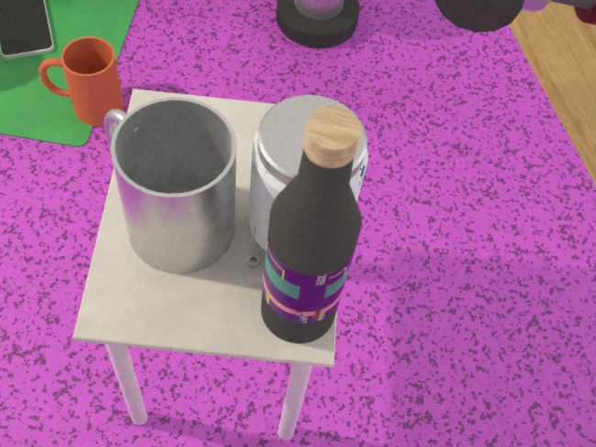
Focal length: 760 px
Operator: camera to the mug near (x=88, y=87) distance pls
Roughly is fine.
Robot: 38 inches.
Operator: Measured from the camera, is the surface at (x=160, y=299) farther than the bottle near (x=313, y=231)? Yes or no?
Robot: Yes.
Operator: Quick one: depth of the phone near (x=21, y=18)? Roughly is fine.
Robot: 44 inches.
Operator: What distance separates the surface at (x=281, y=2) from the camera? Roughly is fine.
Robot: 45 inches.
Operator: I'd like to know which is nearer the camera: the surface at (x=517, y=101) or the surface at (x=295, y=171).
Robot: The surface at (x=295, y=171).
Operator: Compute the depth of the surface at (x=20, y=182) in camera coordinates. Roughly is fine.
Robot: 38 inches.
Operator: Estimate the distance between the camera and the surface at (x=237, y=274). Roughly is fine.
Robot: 24 inches.
